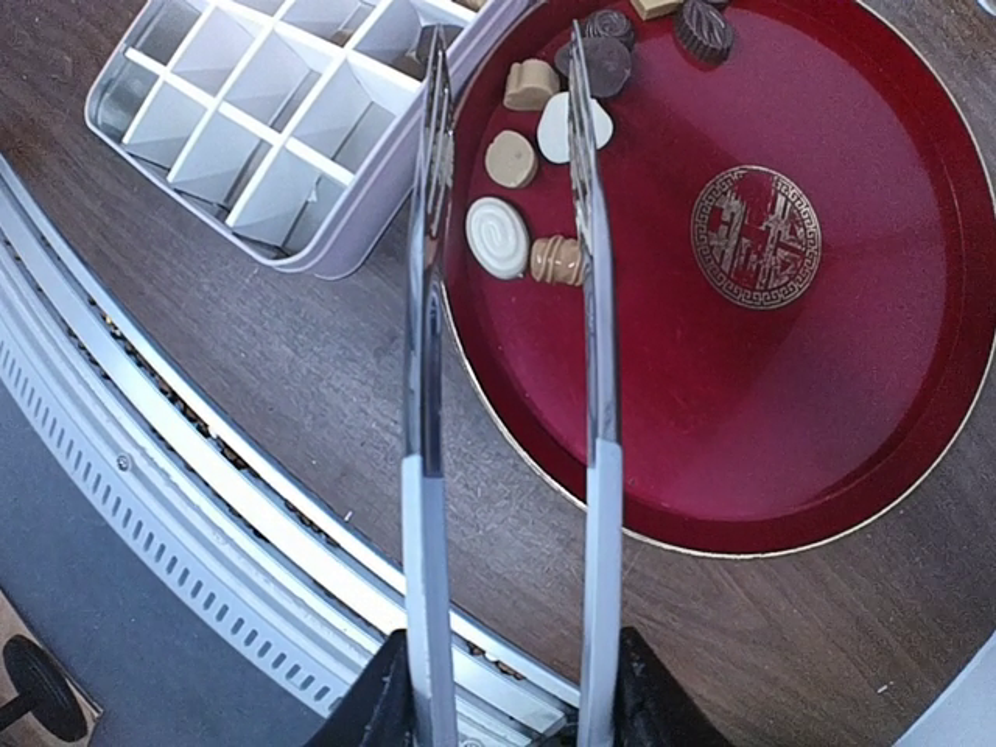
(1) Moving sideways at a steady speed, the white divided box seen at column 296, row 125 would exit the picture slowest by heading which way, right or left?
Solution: Right
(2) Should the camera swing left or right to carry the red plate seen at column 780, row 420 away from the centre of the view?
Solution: Left
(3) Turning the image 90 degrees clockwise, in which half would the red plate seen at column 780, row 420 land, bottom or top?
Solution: Bottom
